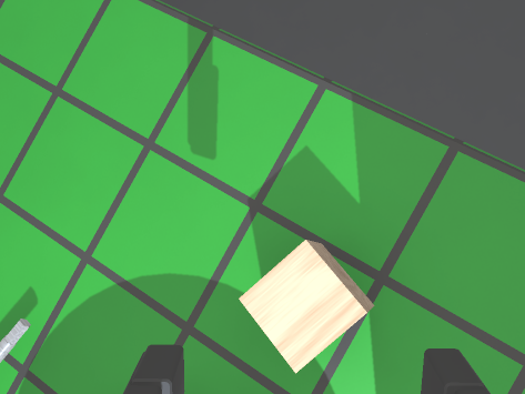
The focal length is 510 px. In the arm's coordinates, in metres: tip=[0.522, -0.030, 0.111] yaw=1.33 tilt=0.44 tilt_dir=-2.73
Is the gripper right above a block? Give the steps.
Block: pixel (305, 303)
Going straight down, the gripper lands at: (333, 343)
Error right in the image ≈ -0.005 m
Error up in the image ≈ 0.016 m
Image right, in the arm's axes = (cos(yaw), sin(yaw)) = (cos(1.33), sin(1.33)) = (0.238, 0.971)
Image up, in the arm's axes = (-sin(yaw), cos(yaw)) = (-0.971, 0.238)
Move = error right · image right + error up · image up = -0.005 · (0.238, 0.971) + 0.016 · (-0.971, 0.238) = (-0.017, -0.001) m
Goal = tip + move = (0.522, -0.030) + (-0.017, -0.001) = (0.505, -0.031) m
Length of the move = √((-0.017)² + (-0.001)²) = 0.017 m
Lined up (within 0.02 m)? 0.017 < 0.02, so yes
